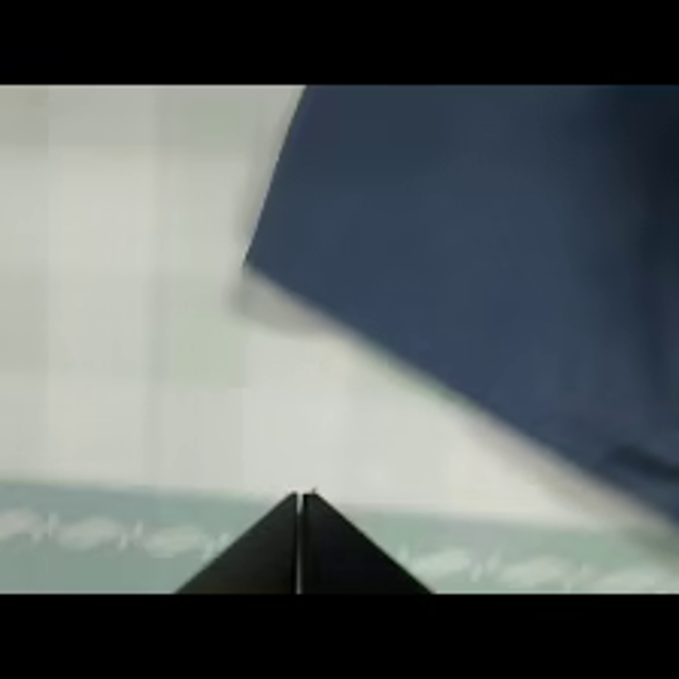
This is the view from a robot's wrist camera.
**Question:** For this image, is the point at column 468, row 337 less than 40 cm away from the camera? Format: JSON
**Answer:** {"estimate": true}

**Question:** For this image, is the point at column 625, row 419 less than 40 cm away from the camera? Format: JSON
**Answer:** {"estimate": true}

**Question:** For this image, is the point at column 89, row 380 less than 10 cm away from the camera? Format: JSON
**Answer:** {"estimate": false}

